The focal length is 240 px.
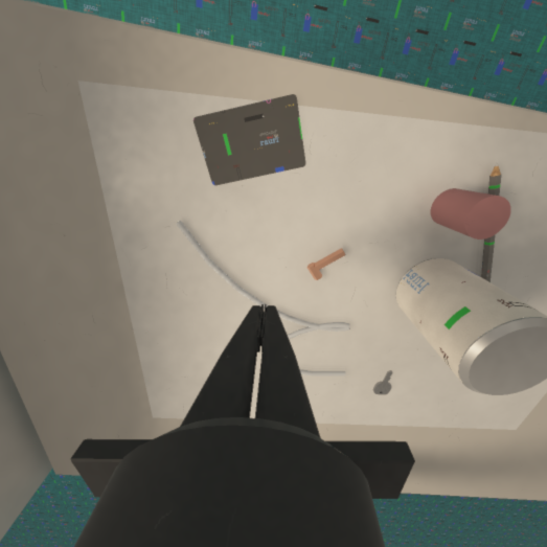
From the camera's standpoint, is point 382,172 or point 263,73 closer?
point 263,73

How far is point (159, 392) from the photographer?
0.340m

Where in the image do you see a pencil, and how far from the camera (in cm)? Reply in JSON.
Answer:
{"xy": [491, 242], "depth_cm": 22.9}

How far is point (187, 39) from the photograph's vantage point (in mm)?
172

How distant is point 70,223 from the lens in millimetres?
234

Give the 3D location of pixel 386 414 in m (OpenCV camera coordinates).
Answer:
(0.173, 0.215, 0.361)

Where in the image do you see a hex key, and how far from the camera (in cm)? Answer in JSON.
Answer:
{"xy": [324, 263], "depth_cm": 24.1}

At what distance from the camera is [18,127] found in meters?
0.199

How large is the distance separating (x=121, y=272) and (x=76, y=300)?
0.225 ft

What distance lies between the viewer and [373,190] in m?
0.217

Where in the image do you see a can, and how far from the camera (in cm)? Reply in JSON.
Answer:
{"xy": [481, 328], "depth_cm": 16.0}

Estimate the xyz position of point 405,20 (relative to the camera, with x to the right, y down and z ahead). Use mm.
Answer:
(452, -868, 783)

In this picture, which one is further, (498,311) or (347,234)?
(347,234)

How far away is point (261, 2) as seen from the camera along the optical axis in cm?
77.3

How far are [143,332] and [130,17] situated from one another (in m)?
1.104

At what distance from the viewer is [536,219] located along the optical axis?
0.227 m

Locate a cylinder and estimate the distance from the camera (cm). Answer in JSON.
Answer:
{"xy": [471, 212], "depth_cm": 17.9}

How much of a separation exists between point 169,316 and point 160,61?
0.773 ft

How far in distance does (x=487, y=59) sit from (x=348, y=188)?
1168 millimetres

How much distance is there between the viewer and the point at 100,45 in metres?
0.175

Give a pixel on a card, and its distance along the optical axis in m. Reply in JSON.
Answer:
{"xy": [251, 140], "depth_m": 0.200}

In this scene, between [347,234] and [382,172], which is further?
[347,234]
